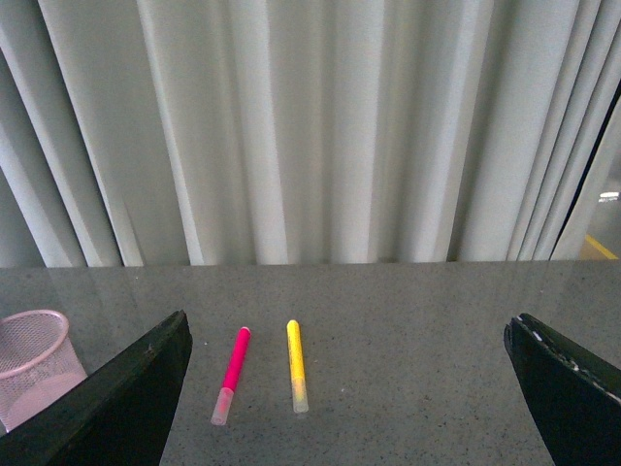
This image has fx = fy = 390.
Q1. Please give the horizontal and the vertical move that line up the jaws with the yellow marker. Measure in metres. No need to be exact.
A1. The horizontal and vertical correction to target the yellow marker is 0.03 meters to the left and 0.29 meters down.

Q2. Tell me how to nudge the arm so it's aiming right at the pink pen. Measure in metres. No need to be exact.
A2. In the wrist camera view, aligning the jaws with the pink pen takes a move of 0.10 meters to the left and 0.29 meters down.

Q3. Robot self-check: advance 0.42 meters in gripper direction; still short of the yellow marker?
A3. nope

